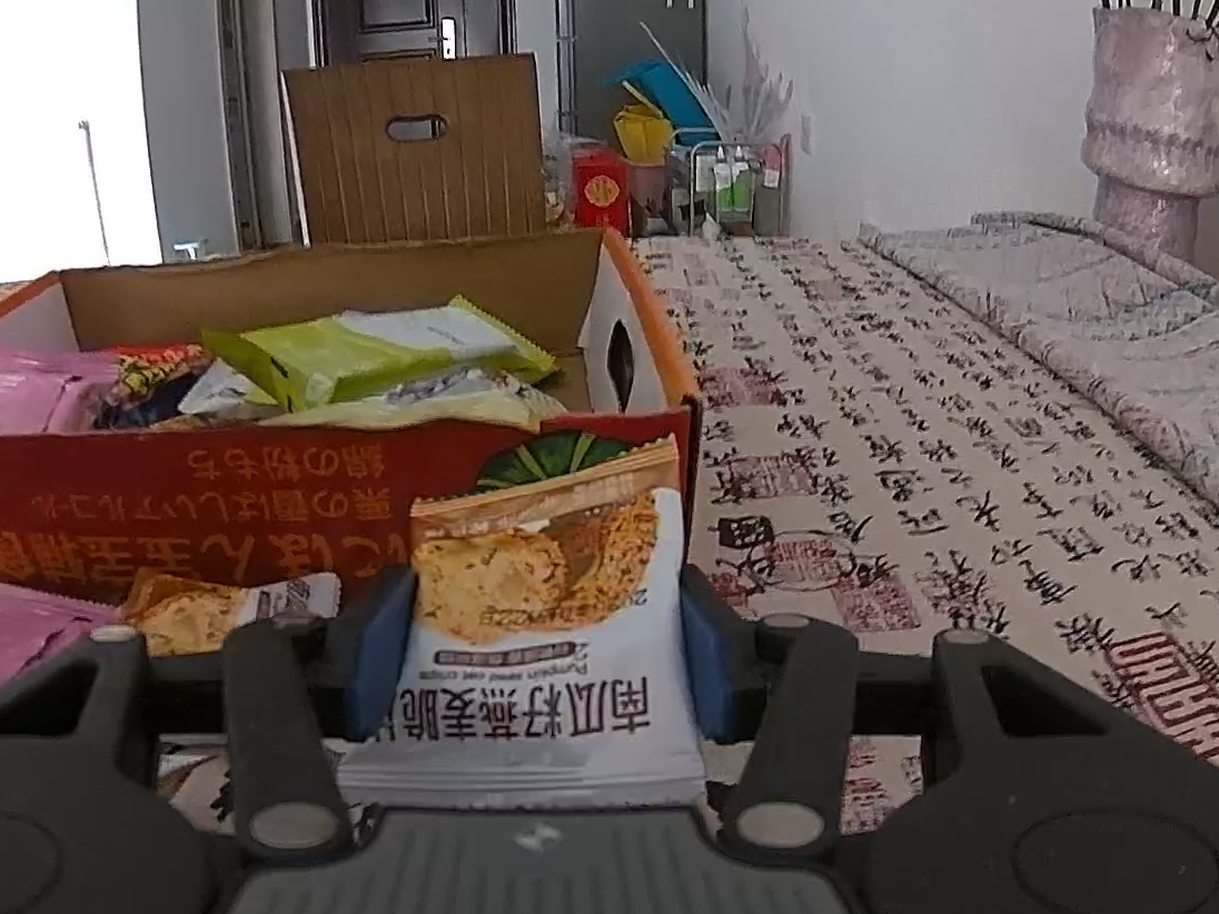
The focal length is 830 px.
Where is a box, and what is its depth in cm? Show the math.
Position in the image: (424, 149)
Endpoints: (295, 157), (541, 142)
Span in the image = √((541 − 295)² + (157 − 142)²) = 246 px
Physical span ≈ 37.9 cm
Distance = focal length × physical span ÷ span in the image = 830 × 37.9 ÷ 246 = 127.9 cm
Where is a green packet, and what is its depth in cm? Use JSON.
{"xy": [349, 355], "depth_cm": 29.2}
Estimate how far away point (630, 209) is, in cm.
202.6
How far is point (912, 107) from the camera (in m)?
1.271
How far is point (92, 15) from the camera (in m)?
2.356
